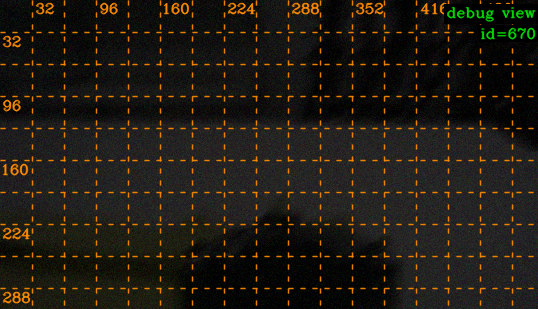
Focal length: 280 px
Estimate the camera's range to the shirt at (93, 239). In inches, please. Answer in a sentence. The depth is 11.0 in.
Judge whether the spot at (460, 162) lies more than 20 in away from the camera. No.
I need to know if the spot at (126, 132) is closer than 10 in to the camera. No.
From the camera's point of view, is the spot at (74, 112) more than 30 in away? Yes.
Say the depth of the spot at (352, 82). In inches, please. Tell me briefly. Looks like 43.5 in.
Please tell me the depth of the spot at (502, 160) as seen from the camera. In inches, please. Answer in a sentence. The camera is 15.9 in from the spot at (502, 160).
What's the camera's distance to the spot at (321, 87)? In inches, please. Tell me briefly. 41.7 in.
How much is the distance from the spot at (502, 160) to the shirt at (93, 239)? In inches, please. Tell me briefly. Close to 21.2 in.
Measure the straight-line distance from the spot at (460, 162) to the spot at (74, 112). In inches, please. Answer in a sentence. They're about 62.0 in apart.
